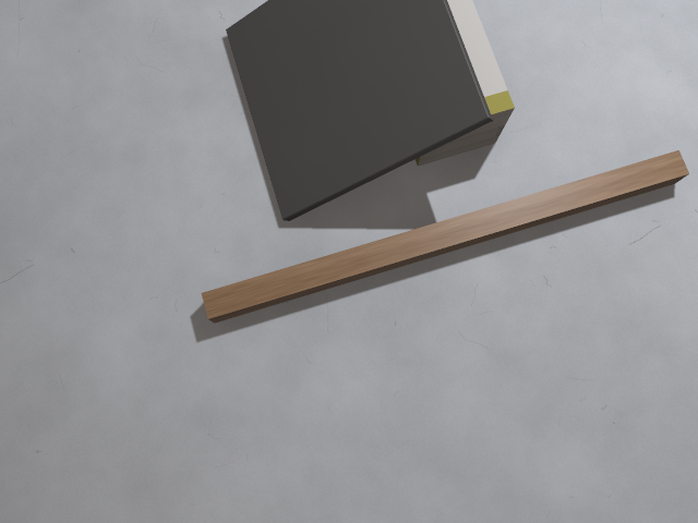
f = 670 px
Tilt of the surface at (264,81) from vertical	59°
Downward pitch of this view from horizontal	78°
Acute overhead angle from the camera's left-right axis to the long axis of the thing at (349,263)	17°
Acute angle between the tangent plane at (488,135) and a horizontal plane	90°
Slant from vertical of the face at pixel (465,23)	90°
